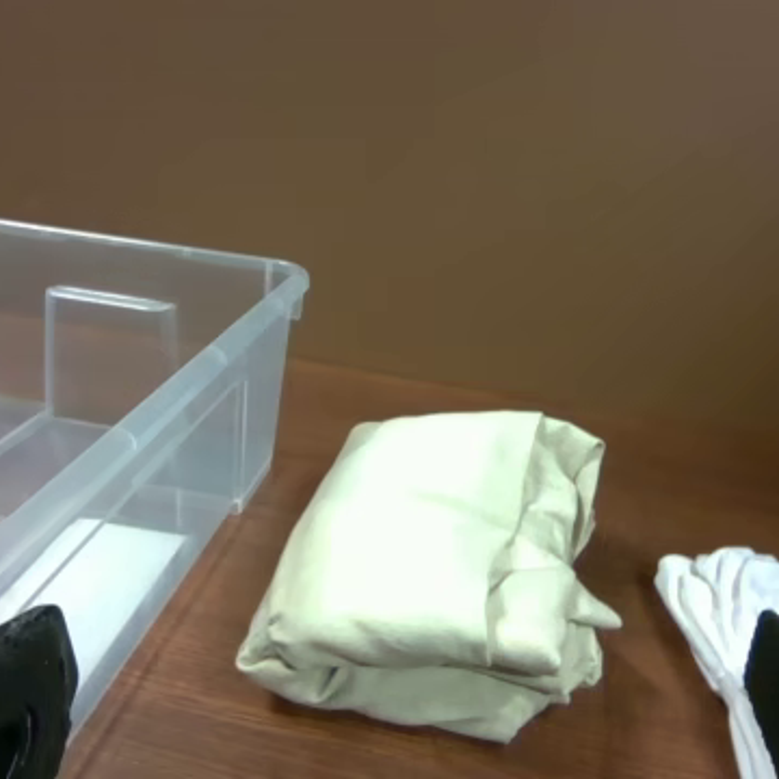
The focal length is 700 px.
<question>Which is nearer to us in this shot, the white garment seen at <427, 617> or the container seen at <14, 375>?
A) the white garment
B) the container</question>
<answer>A)</answer>
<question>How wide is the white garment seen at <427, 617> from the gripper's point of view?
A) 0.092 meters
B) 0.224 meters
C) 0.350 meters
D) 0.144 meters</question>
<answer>D)</answer>
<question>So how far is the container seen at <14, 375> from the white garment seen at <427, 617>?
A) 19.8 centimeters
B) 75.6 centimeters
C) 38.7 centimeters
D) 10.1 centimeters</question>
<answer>C)</answer>
